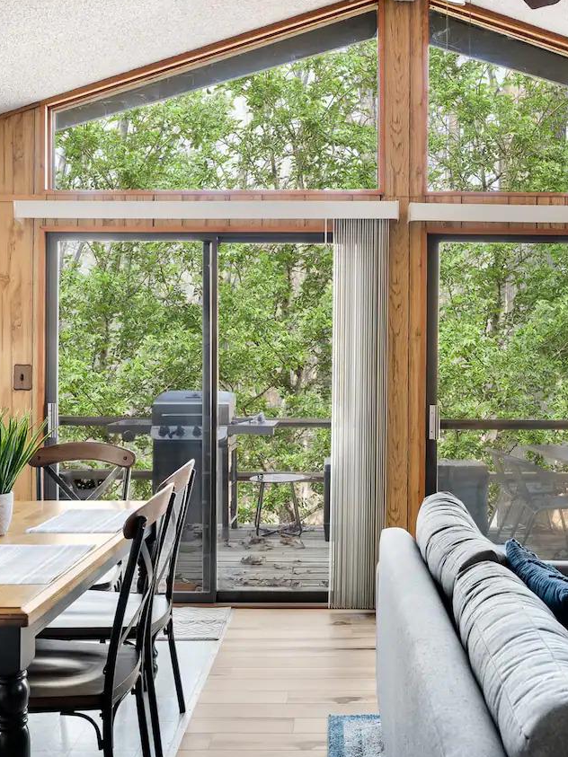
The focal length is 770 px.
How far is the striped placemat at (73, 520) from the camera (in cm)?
285.0
